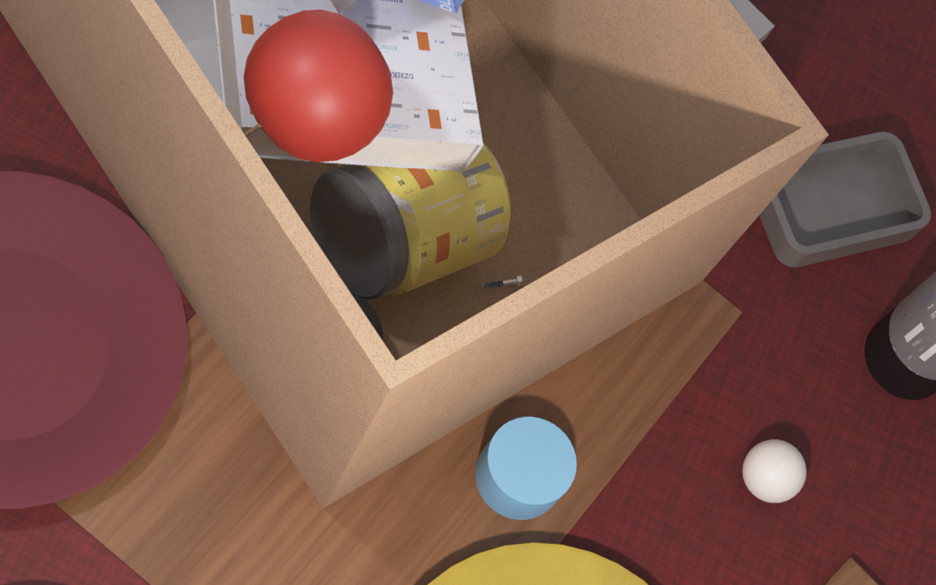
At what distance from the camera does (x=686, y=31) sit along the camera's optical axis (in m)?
1.147

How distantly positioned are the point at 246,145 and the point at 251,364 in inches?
7.51

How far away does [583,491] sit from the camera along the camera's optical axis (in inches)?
48.13

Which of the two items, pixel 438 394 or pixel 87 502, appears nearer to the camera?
pixel 438 394

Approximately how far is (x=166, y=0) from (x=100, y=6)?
6.82 inches

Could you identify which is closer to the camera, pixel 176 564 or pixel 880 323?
pixel 176 564

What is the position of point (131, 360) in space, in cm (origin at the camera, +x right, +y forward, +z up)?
(-20.3, 118.0, -4.1)

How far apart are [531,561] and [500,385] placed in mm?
107

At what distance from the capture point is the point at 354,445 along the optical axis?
107.3cm

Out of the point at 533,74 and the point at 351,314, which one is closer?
the point at 351,314

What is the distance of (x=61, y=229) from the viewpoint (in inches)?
47.24

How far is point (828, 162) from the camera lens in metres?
1.351

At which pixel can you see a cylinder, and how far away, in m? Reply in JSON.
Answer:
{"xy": [526, 468], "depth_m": 1.183}

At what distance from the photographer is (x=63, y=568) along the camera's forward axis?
3.725ft

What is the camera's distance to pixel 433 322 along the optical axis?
1240 millimetres

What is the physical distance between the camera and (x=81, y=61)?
116.0 centimetres

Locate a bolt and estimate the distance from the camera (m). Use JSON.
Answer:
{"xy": [502, 283], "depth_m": 1.255}

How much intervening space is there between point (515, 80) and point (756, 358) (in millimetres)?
246

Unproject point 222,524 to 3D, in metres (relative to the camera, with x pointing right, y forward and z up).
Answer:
(-0.146, 1.164, -0.138)
